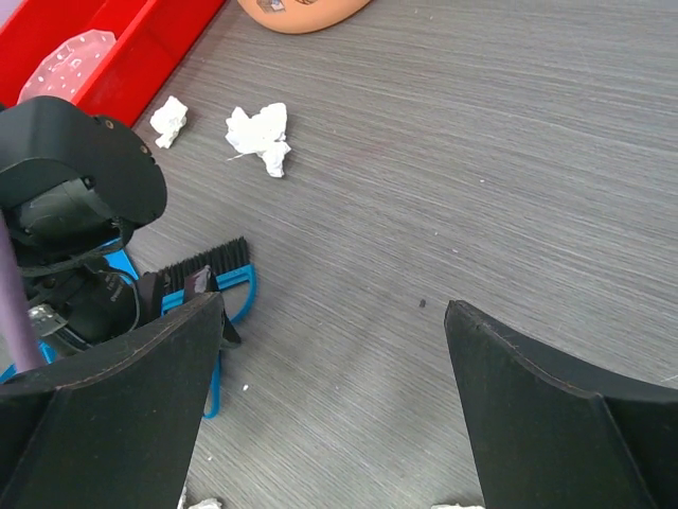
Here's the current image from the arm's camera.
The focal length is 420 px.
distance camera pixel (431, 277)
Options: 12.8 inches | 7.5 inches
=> 12.8 inches
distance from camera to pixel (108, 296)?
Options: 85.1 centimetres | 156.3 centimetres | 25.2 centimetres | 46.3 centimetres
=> 25.2 centimetres
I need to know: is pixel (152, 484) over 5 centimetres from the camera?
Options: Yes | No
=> Yes
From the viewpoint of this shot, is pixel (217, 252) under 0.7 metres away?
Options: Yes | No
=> Yes
